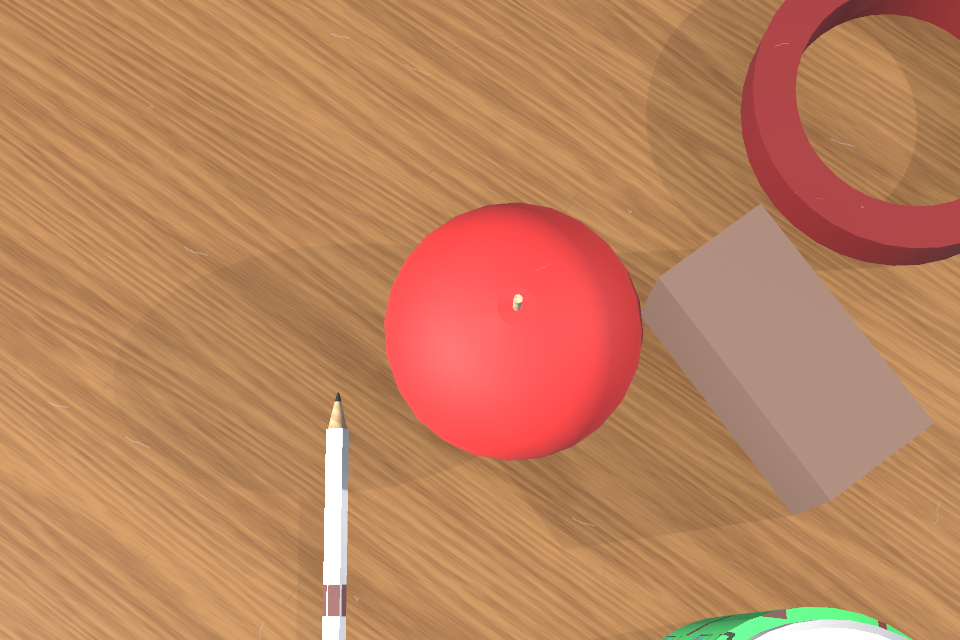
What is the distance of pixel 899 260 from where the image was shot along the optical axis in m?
0.523

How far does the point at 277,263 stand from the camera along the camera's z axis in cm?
52.9

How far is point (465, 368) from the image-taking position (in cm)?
45.3

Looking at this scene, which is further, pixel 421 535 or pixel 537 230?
pixel 421 535

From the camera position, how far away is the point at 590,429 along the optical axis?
1.557ft

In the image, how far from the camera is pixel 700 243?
1.743 feet

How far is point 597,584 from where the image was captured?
508 mm

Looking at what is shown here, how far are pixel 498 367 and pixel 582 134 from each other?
0.120 metres

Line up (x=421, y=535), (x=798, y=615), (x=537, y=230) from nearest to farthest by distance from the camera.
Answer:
(x=798, y=615)
(x=537, y=230)
(x=421, y=535)

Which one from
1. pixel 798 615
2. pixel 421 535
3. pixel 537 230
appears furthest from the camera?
pixel 421 535

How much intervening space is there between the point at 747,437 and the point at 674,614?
0.202 feet

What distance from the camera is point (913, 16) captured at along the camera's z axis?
0.547m

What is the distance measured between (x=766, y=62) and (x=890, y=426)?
0.429 ft

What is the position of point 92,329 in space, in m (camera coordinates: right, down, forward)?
(-0.129, 0.003, 0.524)

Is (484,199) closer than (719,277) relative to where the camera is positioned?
No

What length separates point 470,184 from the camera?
535 millimetres

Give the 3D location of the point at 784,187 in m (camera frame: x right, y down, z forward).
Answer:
(0.099, -0.043, 0.515)

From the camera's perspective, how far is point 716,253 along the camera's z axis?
0.475 m

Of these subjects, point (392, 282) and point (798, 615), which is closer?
point (798, 615)

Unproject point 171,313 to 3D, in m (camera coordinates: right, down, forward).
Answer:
(-0.103, -0.002, 0.525)

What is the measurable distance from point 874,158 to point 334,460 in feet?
0.687

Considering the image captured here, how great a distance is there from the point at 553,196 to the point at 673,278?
0.075m
